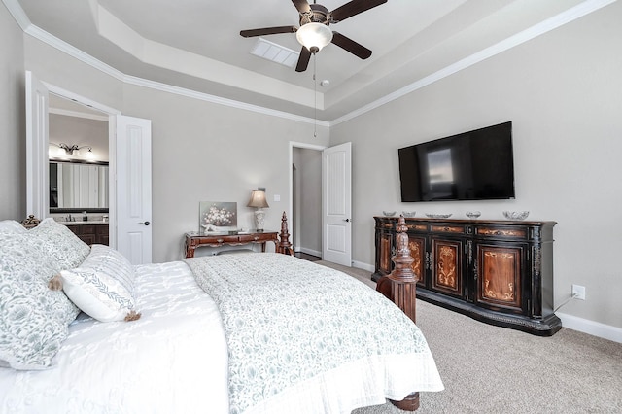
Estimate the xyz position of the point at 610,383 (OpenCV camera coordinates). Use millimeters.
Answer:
(1927, 1134, 1772)

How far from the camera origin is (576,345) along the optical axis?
2.25 m

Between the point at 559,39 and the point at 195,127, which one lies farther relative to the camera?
the point at 195,127

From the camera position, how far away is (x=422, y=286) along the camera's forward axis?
342cm

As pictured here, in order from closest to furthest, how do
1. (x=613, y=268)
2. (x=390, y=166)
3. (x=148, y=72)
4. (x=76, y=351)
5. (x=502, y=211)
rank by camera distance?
(x=76, y=351)
(x=613, y=268)
(x=502, y=211)
(x=148, y=72)
(x=390, y=166)

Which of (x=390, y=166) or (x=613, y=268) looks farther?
(x=390, y=166)

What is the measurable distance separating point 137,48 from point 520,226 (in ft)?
15.0

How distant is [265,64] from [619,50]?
3.71 meters

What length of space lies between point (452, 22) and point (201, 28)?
2.76m

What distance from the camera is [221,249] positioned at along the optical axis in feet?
14.5

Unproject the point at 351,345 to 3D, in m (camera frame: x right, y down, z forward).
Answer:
(0.19, 0.66, 1.30)

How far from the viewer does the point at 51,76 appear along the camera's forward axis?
9.49 feet

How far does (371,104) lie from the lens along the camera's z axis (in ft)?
15.2

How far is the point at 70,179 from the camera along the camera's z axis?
16.5 feet

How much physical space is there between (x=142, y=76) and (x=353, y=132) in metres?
3.37

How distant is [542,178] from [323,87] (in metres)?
3.38

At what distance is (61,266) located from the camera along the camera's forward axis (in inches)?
51.4

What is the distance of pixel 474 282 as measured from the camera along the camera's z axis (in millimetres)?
2836

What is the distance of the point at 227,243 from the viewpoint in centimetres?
400

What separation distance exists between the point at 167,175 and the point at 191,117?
3.20 ft

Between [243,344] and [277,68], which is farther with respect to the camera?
[277,68]

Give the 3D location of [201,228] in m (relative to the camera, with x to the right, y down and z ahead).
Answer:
(-1.71, 0.34, 4.30)

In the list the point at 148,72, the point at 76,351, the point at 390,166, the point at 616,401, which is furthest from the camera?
the point at 390,166
